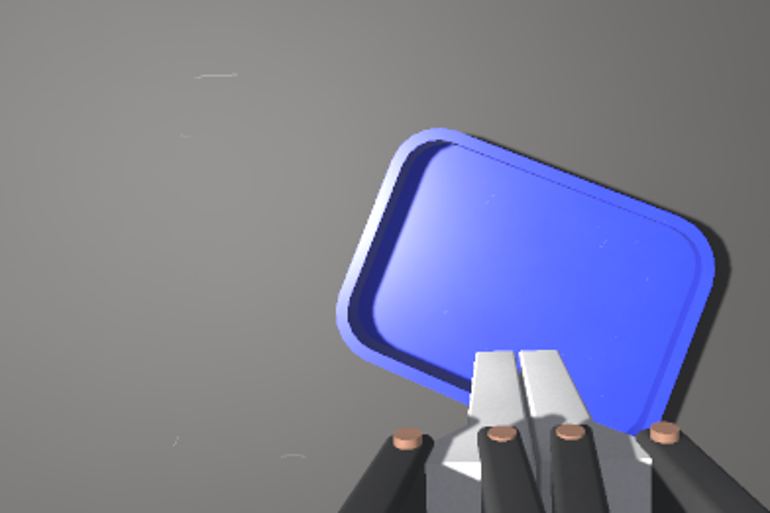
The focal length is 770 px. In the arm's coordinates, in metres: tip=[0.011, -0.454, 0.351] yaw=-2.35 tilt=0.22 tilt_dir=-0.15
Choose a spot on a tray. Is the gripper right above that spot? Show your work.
Tray: pixel (523, 278)
Going straight down, the gripper lands at: (551, 276)
Offset right in the image ≈ -0.016 m
Offset up in the image ≈ -0.001 m
Image right, in the arm's axes = (cos(yaw), sin(yaw)) = (cos(-2.35), sin(-2.35)) = (-0.703, -0.711)
Image up, in the arm's axes = (-sin(yaw), cos(yaw)) = (0.711, -0.703)
Move = offset right × image right + offset up × image up = -0.016 × (-0.703, -0.711) + (-0.001) × (0.711, -0.703) = (0.011, 0.012) m
Goal = tip + move = (0.011, -0.454) + (0.011, 0.012) = (0.022, -0.442) m
Distance to move = √(0.011² + 0.012²) = 0.016 m
Lined up (within 0.02 m)? 0.016 < 0.02, so yes
